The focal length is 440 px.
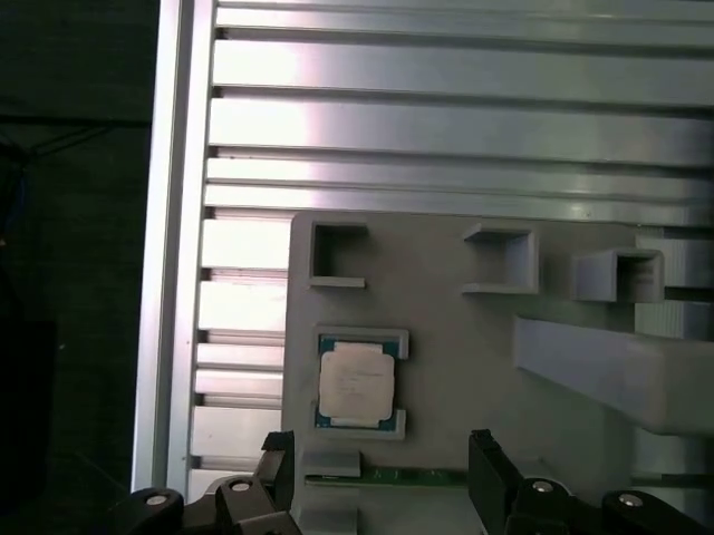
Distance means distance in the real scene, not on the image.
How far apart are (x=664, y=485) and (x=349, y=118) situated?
0.31 metres

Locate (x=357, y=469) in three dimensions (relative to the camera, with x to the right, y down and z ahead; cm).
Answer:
(0.2, 11.2, 24.9)

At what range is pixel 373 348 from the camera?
0.858 ft

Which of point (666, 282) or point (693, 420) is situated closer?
point (693, 420)

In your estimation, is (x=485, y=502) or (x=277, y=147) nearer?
(x=485, y=502)

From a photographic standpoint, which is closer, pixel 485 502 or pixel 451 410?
pixel 485 502

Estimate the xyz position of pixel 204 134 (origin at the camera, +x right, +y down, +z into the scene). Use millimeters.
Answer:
(-98, -90, 287)

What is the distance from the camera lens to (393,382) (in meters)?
0.26

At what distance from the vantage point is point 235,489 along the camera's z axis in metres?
0.10

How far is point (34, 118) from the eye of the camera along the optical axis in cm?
93.7

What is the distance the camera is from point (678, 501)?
27.9 centimetres

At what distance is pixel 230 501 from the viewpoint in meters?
0.10

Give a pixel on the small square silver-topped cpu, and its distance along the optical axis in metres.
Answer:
(355, 382), 0.259 metres

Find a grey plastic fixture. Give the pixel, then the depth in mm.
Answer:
[469, 357], 275 mm

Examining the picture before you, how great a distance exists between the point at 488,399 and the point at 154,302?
0.22 m

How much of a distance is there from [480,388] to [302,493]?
0.415 feet

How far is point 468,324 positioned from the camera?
0.28 m

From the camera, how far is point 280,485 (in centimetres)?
11.9

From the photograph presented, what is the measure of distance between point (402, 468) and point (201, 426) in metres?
0.13
